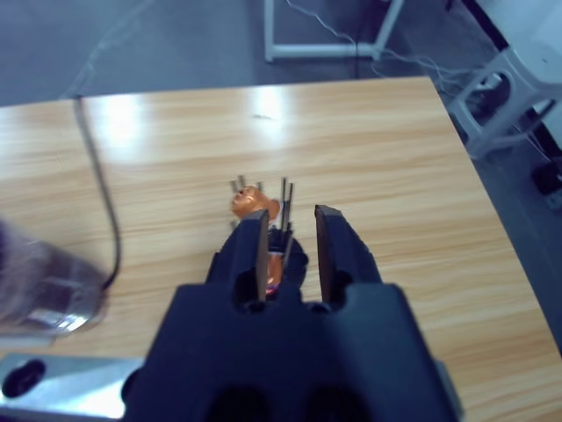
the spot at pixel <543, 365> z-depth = 35 cm
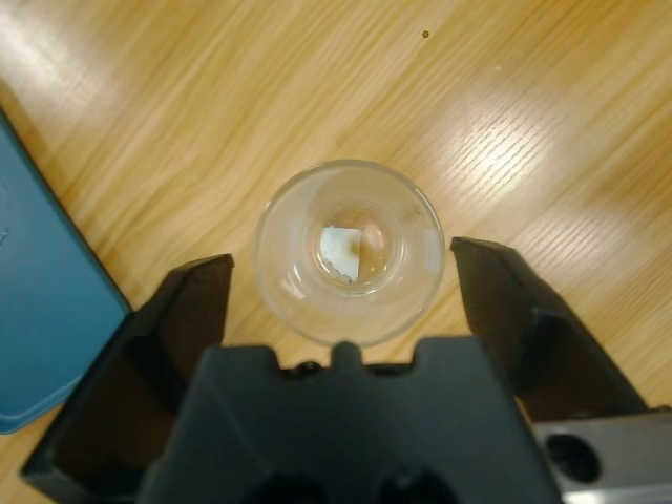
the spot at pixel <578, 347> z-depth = 7 cm
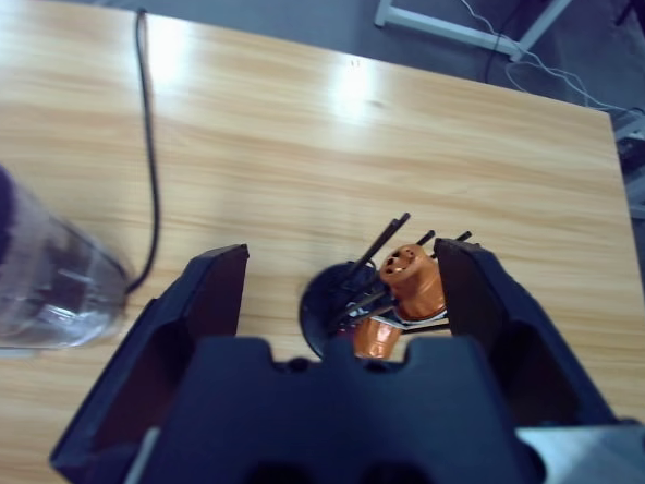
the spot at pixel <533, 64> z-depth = 163 cm
